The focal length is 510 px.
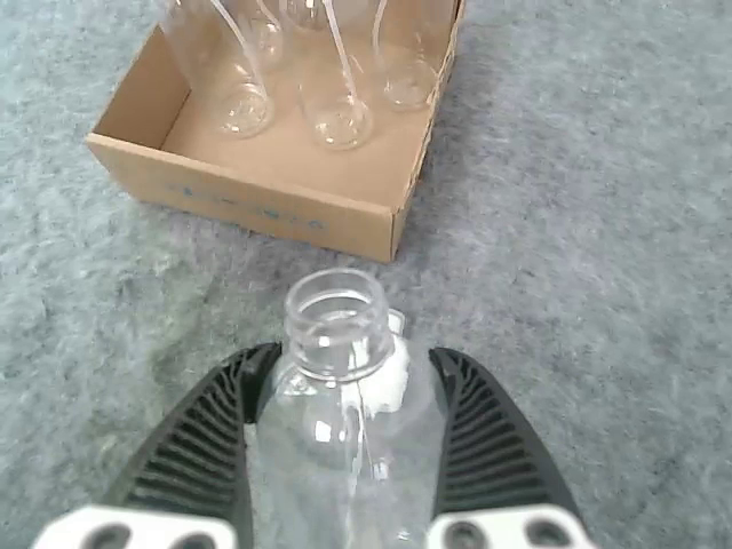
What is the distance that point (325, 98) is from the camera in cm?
32.8

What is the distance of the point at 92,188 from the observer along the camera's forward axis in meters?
0.307

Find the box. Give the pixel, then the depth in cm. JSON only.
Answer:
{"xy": [252, 205], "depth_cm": 25.4}

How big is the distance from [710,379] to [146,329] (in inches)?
10.89

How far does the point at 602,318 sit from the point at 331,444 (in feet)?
0.617

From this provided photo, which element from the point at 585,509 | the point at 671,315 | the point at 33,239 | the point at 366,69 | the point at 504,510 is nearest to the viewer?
the point at 504,510

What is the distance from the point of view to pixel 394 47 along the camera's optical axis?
13.21 inches

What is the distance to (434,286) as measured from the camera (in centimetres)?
26.9

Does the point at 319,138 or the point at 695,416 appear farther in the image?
the point at 319,138

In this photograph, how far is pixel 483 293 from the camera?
0.874ft

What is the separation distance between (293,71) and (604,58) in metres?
0.202

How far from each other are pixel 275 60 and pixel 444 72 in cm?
12.8

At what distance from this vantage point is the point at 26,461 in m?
0.239

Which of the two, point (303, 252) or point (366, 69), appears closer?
point (303, 252)

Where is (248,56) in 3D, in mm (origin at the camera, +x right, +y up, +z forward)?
(-80, 137, 324)

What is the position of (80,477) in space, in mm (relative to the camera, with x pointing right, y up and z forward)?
(-135, -92, 235)

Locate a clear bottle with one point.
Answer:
(339,388)

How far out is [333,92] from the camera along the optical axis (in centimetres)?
33.0

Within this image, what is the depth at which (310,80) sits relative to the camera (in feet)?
1.099
